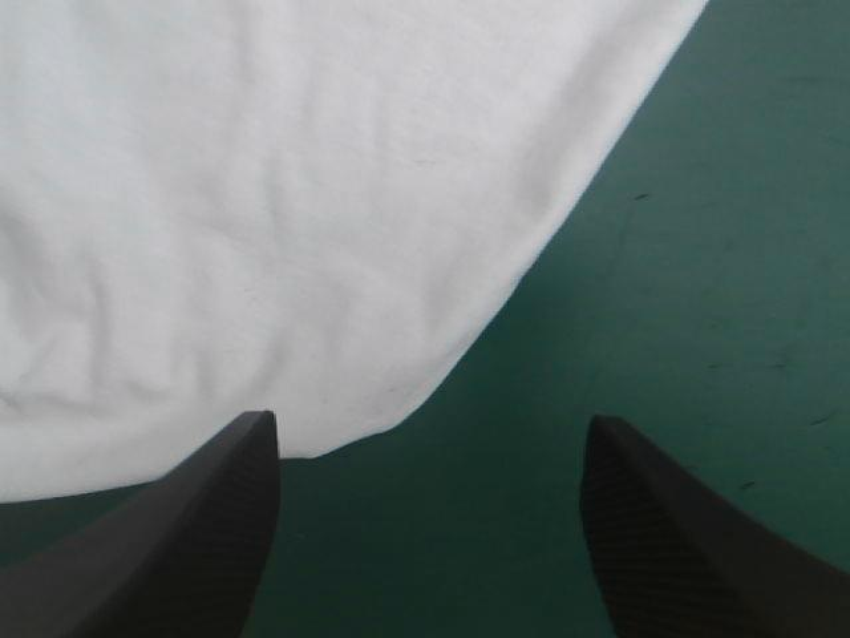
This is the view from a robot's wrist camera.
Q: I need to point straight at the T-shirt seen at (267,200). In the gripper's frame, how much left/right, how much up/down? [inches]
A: 1.9 left, 1.1 up
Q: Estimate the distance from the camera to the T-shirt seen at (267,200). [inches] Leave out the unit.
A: 7.7
